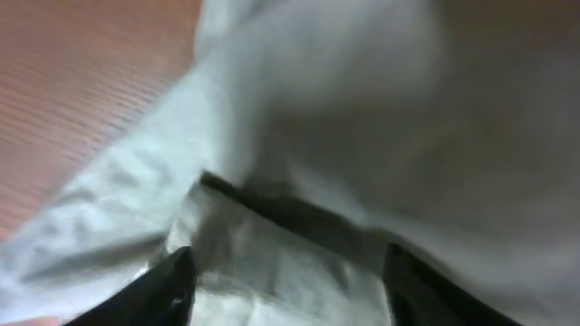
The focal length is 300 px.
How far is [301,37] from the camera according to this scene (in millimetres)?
133

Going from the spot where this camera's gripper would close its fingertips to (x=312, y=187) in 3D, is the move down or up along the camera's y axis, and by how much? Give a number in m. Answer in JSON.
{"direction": "up", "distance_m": 0.022}

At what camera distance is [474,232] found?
147 mm

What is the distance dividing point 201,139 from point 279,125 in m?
0.040

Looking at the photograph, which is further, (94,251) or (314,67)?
(94,251)

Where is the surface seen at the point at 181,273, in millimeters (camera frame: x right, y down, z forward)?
(-30, 32, 84)

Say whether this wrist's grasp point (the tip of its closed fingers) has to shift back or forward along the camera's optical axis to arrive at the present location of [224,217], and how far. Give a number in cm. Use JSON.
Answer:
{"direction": "forward", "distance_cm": 5.0}

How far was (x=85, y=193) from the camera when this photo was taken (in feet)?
0.514

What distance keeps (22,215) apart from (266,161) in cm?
15.0

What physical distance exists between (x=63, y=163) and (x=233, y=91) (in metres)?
0.105

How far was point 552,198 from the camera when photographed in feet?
0.473

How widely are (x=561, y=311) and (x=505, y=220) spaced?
0.187 ft

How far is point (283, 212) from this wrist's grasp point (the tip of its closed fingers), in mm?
57

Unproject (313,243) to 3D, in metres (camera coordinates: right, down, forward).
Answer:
(0.013, 0.042, 0.152)

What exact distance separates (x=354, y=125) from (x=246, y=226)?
7.2 cm

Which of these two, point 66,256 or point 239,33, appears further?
point 66,256

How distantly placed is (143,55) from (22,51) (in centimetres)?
6.0

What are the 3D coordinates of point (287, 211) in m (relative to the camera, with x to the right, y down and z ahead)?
(0.000, 0.025, 0.150)

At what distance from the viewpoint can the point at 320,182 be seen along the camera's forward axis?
14.4cm

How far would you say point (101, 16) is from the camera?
5.44 inches

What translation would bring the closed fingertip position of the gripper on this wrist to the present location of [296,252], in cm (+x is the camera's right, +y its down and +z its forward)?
(0.5, 1.1, 5.4)

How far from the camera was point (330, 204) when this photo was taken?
0.147 meters

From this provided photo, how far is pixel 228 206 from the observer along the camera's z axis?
5.78 inches

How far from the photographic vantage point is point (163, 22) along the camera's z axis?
13.8cm
